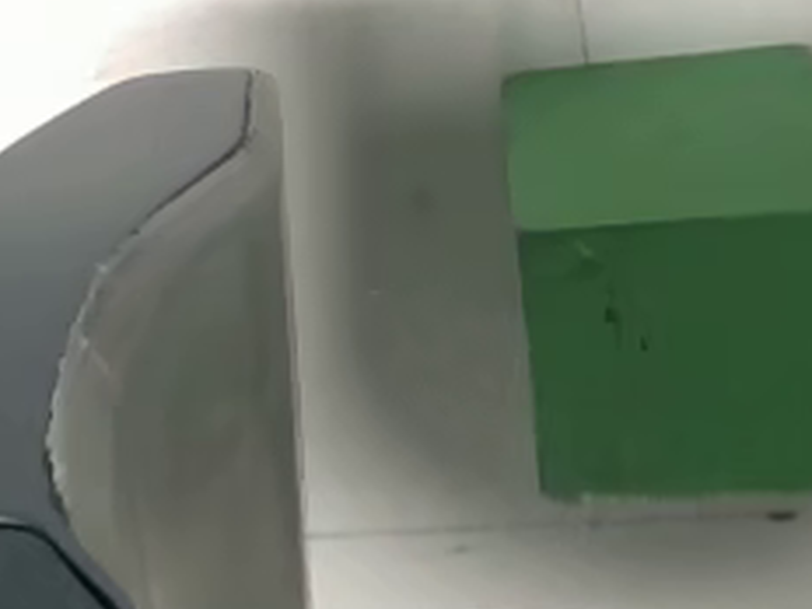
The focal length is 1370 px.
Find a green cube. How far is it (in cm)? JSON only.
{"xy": [701, 201], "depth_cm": 14.7}
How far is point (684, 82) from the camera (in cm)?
17.0
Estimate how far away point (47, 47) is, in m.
0.185
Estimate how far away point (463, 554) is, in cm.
22.7
